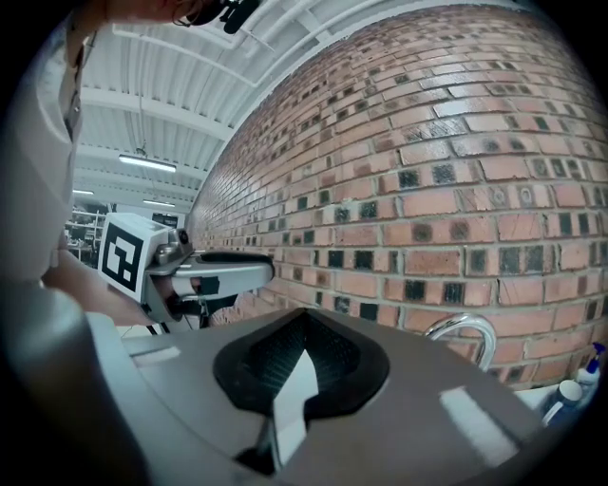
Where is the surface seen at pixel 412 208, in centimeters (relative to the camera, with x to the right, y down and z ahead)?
(22.6, -6.7, 26.1)

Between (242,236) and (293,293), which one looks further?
(242,236)

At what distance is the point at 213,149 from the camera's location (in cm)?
229.8

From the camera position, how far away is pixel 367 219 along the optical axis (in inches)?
12.99

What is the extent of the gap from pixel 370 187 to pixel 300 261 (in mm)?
303

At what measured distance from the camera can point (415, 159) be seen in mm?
254

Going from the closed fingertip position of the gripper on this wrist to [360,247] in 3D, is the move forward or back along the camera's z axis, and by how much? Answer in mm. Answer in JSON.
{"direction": "forward", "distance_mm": 229}

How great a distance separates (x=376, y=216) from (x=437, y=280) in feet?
0.620

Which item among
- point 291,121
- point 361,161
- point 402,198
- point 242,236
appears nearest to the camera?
point 402,198

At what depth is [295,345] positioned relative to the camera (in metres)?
0.092

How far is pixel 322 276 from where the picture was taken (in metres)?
0.402

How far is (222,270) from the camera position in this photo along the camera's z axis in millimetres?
125

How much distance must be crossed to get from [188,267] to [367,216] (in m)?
0.349

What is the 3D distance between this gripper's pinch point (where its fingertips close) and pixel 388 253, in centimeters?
26.4

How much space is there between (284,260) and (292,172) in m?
0.347

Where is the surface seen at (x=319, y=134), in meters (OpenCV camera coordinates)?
(0.049, -0.389, 0.457)

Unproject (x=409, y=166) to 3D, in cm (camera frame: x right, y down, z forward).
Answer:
(23.6, -16.7, 26.4)

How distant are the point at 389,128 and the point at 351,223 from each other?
0.927ft

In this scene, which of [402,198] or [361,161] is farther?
[361,161]

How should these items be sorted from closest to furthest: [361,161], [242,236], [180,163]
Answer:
[361,161], [242,236], [180,163]

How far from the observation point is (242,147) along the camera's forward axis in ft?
3.460

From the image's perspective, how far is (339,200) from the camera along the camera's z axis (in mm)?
385

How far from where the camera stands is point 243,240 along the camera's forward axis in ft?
2.541

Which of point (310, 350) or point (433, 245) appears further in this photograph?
point (433, 245)

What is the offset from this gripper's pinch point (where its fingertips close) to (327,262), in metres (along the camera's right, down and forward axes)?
(0.066, 0.011, 0.290)

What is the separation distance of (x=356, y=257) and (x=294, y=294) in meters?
0.253

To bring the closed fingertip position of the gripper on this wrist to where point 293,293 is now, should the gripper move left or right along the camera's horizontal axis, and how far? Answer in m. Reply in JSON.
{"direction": "left", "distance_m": 0.039}
